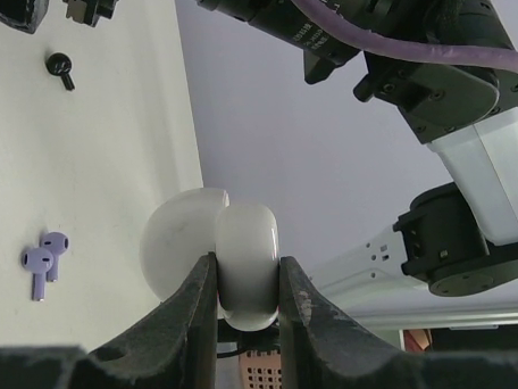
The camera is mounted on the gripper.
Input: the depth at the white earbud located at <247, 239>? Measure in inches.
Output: about 5.2in
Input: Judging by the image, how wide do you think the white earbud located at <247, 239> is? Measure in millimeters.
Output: about 18mm
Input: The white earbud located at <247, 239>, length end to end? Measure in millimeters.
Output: about 40mm
